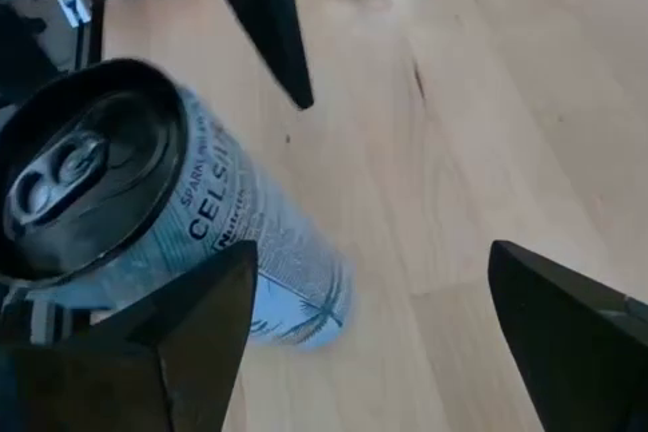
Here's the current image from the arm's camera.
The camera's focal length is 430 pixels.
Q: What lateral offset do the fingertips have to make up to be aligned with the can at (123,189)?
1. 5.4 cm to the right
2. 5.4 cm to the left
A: 2
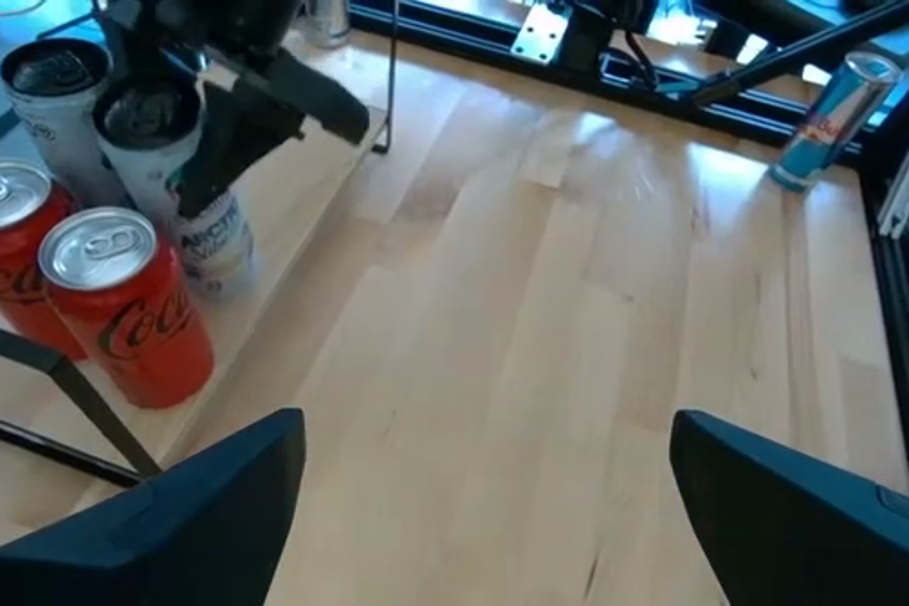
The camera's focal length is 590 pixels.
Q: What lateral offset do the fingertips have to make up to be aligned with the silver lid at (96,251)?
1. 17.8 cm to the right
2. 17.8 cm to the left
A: 2
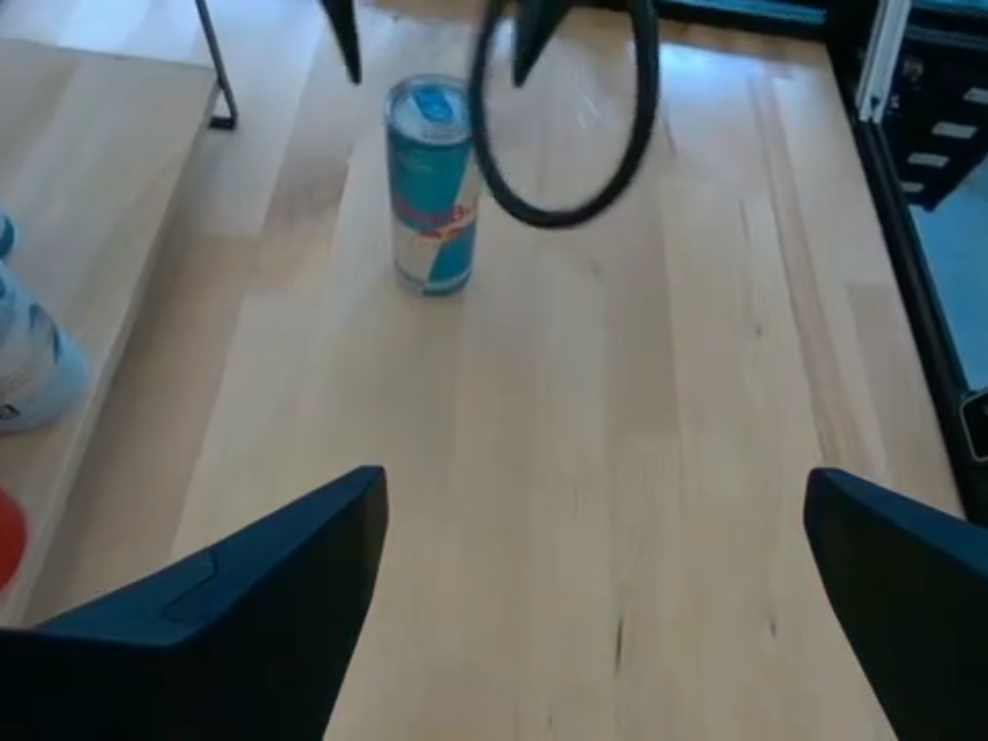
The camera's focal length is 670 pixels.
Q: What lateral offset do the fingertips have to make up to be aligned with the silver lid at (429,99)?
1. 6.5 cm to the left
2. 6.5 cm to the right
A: 1
